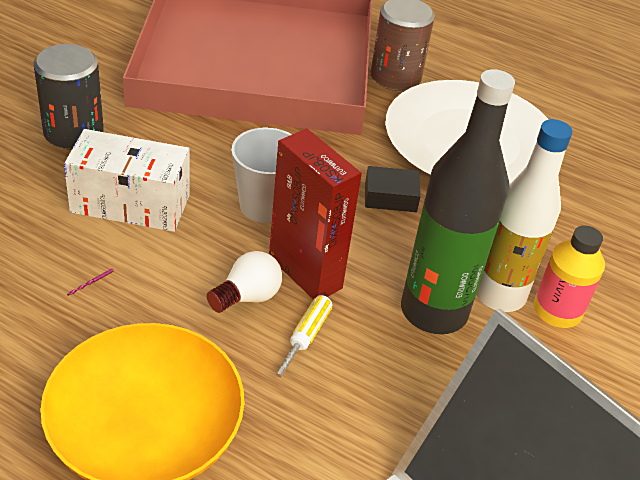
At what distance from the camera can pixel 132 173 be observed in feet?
3.324

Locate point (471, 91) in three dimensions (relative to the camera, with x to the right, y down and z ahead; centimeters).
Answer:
(21.2, -20.8, 129.7)

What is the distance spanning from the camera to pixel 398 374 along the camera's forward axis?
94.5cm

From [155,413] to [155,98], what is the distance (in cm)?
48.2

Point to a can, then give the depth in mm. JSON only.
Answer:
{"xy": [401, 44], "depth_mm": 1247}

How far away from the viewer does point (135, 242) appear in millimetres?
1043

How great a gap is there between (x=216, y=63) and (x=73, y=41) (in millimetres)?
207

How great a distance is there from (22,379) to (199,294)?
0.202m

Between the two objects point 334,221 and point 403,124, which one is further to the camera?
point 403,124

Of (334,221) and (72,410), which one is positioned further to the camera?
(334,221)

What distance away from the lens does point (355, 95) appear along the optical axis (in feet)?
4.204

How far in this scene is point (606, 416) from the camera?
28.46 inches

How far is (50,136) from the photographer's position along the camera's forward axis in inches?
44.71

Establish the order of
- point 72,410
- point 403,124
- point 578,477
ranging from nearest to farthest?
1. point 578,477
2. point 72,410
3. point 403,124

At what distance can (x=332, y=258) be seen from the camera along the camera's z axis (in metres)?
0.967

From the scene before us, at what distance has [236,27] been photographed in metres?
1.376

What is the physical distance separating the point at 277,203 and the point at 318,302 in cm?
11.3

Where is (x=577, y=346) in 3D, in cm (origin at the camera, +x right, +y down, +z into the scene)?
(27.7, 11.5, 99.5)
